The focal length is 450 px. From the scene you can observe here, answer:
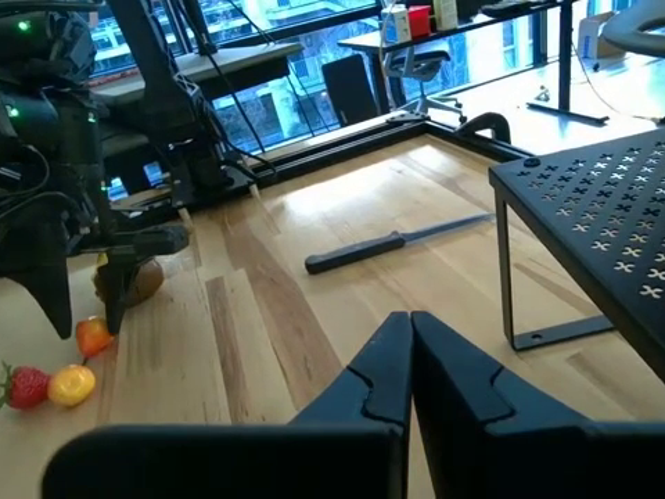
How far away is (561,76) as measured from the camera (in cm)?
308.5

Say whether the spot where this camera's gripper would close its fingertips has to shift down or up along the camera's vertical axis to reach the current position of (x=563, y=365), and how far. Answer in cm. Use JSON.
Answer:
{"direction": "down", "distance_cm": 6.0}

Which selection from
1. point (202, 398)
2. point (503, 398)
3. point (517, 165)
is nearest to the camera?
point (503, 398)

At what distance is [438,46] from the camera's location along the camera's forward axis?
3422 millimetres

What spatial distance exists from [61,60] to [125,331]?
24.8 cm

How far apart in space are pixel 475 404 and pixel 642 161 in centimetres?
22.1

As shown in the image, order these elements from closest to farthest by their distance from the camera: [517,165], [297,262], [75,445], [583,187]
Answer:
[75,445] → [583,187] → [517,165] → [297,262]

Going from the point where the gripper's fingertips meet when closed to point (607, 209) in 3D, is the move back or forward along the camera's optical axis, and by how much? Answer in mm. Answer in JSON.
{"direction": "forward", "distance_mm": 80}

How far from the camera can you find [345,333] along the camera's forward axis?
37.6 centimetres

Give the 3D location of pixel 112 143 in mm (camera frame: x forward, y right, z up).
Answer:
(954, -444, 216)

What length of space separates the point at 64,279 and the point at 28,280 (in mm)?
30

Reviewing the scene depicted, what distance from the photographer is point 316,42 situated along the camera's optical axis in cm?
353.4

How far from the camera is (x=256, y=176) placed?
719mm

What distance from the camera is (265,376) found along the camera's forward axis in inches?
14.02

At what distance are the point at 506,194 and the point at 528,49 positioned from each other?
4.084 metres

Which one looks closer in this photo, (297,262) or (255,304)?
(255,304)

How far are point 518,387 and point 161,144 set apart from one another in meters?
0.681

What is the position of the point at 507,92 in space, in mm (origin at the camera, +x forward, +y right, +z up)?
(3530, 1431, 1281)

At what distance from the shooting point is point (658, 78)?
338.1 cm

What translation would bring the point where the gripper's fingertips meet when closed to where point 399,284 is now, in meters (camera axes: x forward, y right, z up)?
(0.309, 0.043, -0.015)

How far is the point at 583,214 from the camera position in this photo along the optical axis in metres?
0.191

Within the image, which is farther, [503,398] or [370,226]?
[370,226]

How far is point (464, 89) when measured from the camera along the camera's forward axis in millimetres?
3719

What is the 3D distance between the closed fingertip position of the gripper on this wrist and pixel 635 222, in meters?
0.129

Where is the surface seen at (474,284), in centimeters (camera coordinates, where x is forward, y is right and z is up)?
(38.7, 12.6, -3.1)

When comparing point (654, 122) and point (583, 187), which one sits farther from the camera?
point (654, 122)

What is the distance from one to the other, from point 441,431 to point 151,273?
1.549ft
